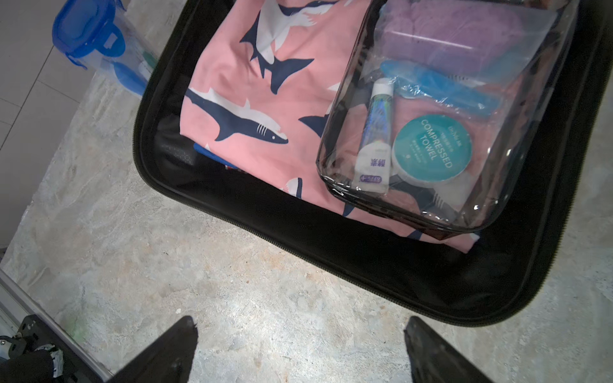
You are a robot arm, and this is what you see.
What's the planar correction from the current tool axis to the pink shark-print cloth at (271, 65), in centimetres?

Go 2.4 centimetres left and 11.1 centimetres up.

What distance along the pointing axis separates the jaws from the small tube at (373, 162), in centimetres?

Roughly 14.2 centimetres.

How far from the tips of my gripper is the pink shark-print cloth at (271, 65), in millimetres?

Estimated at 251 millimetres.

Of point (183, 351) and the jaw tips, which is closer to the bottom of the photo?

Point (183, 351) is nearer the bottom of the photo than the jaw tips.

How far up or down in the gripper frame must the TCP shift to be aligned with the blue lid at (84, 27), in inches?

The up/down offset of the blue lid at (84, 27) from the tool axis, in the gripper frame, is 5.8 inches up.

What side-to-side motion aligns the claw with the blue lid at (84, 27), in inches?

9.2 inches left, more or less.

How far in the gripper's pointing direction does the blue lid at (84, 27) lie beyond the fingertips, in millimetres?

Still 244 millimetres.

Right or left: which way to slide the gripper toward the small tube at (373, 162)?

Hmm, right.

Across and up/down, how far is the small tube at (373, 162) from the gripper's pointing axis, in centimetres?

Move the gripper 7.9 centimetres right and 2.8 centimetres up.

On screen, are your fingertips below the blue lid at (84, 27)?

Yes.

